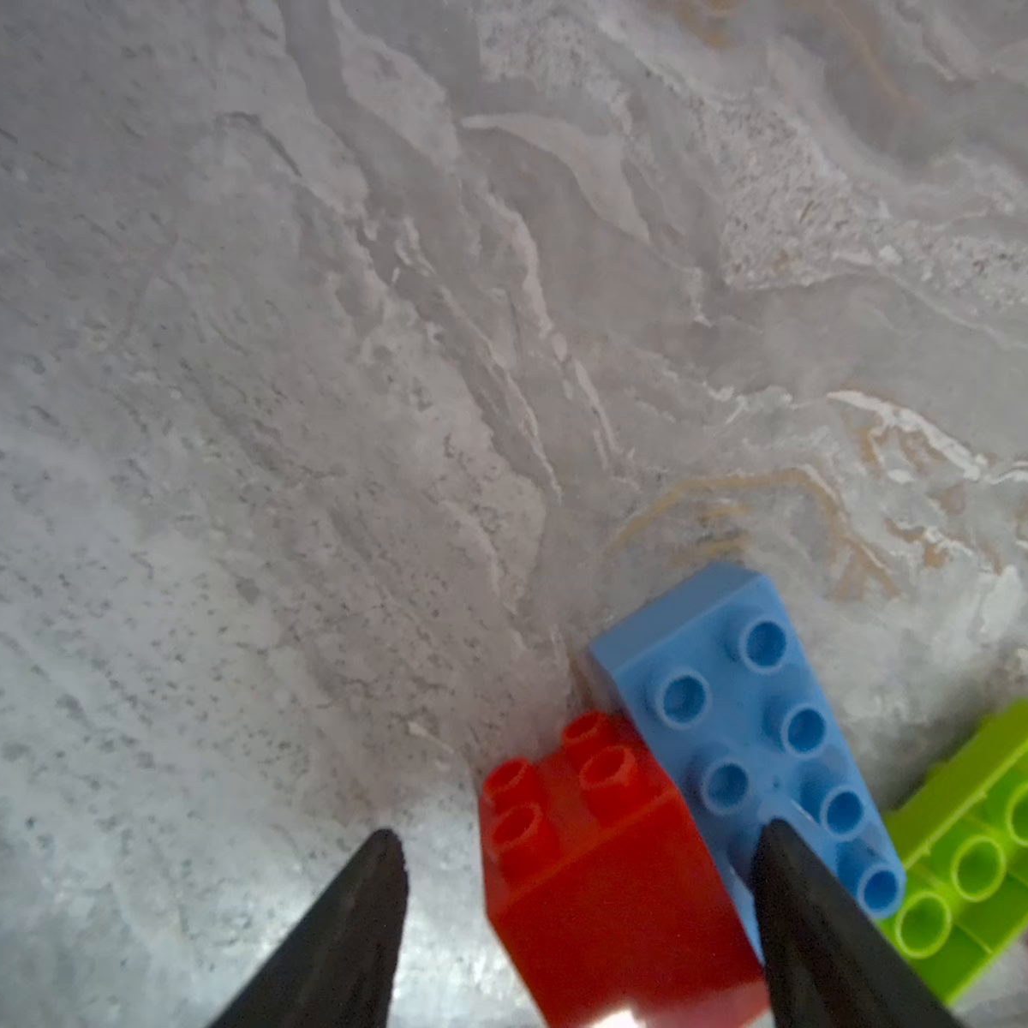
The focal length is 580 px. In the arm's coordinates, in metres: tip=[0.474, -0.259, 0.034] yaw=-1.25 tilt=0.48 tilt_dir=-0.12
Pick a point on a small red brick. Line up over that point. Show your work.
Small red brick: pixel (599, 880)
Going straight down, the gripper lands at: (570, 864)
Error right in the picture ≈ 0.002 m
Error up in the picture ≈ 0.006 m (measured in the arm's xy plane; from this camera angle, the point appears below the landing spot)
Picture right, in the arm's axes = (cos(yaw), sin(yaw)) = (cos(-1.25), sin(-1.25)) = (0.315, -0.949)
Picture up, in the arm's axes = (-sin(yaw), cos(yaw)) = (0.949, 0.315)
Move = error right × picture right + error up × picture up = 0.002 × (0.315, -0.949) + 0.006 × (0.949, 0.315) = (0.006, 0.000) m
Target = tip + move = (0.474, -0.259) + (0.006, 0.000) = (0.480, -0.259) m
Distance to move = √(0.006² + 0.000²) = 0.006 m
Lined up before moving (within 0.02 m)? 0.006 < 0.02, so yes
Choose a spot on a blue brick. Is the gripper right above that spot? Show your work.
Blue brick: pixel (732, 704)
Going straight down, the gripper lands at: (570, 864)
Error right in the picture ≈ 0.028 m
Error up in the picture ≈ 0.023 m
Picture right, in the arm's axes = (cos(yaw), sin(yaw)) = (cos(-1.25), sin(-1.25)) = (0.315, -0.949)
Picture up, in the arm's axes = (-sin(yaw), cos(yaw)) = (0.949, 0.315)
Move = error right × picture right + error up × picture up = 0.028 × (0.315, -0.949) + 0.023 × (0.949, 0.315) = (0.031, -0.019) m
Target = tip + move = (0.474, -0.259) + (0.031, -0.019) = (0.505, -0.278) m
Distance to move = √(0.031² + (-0.019)²) = 0.036 m
Lined up (within 0.02 m)? 0.036 ≥ 0.02, so no
